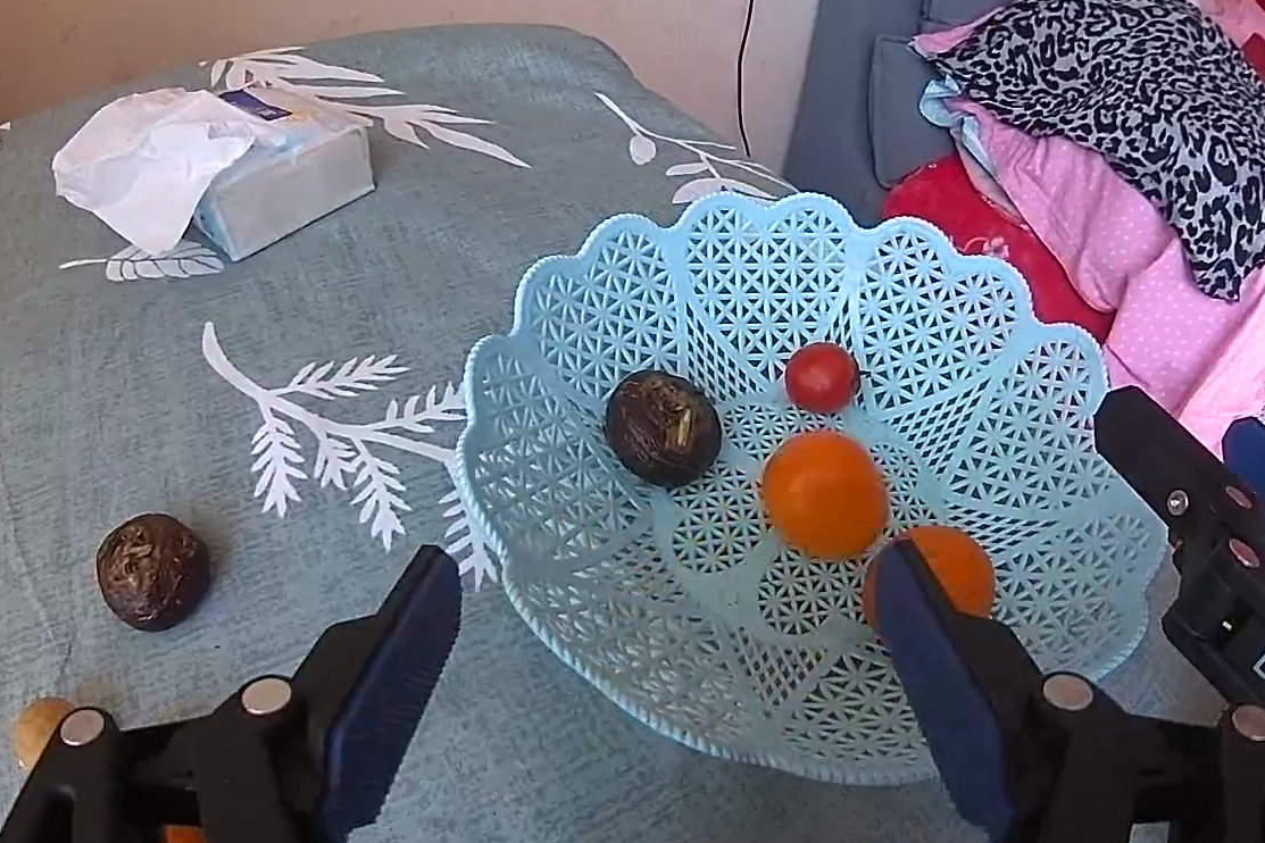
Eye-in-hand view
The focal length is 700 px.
Prompt: Is the dark wrinkled passion fruit at (664, 432) positioned on the right or on the left of the tissue box at (317, 165), as seen in the image?
Response: Right.

Prompt: quick one: in the image, would the light blue lattice basket at (721, 637) go down or up to get to the tissue box at (317, 165)?
Response: Up.

Prompt: Left or right: which way does the tissue box at (317, 165) travel to reach the orange-yellow fruit at (822, 489) in this shot?
Response: Right.

Prompt: As seen in the frame, should the dark wrinkled passion fruit at (664, 432) be carried up or down to reach the tissue box at (317, 165)?
Response: Up.

Prompt: Does the dark wrinkled passion fruit at (664, 432) measure more than 9.4 cm in width?
Response: No.

Prompt: Getting the tissue box at (317, 165) to the light blue lattice basket at (721, 637) means moving it which way on screen, right or left?
Response: Right.

